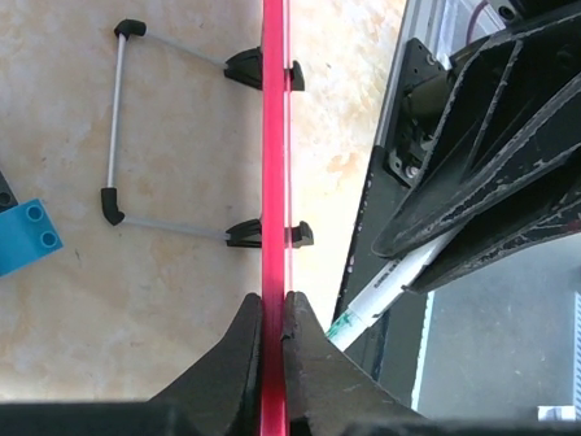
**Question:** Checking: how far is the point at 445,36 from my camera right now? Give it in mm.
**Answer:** That's 762 mm.

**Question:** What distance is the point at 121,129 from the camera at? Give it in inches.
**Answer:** Depth: 15.8 in.

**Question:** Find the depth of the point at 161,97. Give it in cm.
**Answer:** Around 42.9 cm.

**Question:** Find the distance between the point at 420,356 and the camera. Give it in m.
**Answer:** Somewhere near 0.569 m.

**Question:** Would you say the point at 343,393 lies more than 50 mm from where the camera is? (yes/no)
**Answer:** yes

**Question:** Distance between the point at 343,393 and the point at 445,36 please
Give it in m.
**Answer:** Approximately 0.759 m.

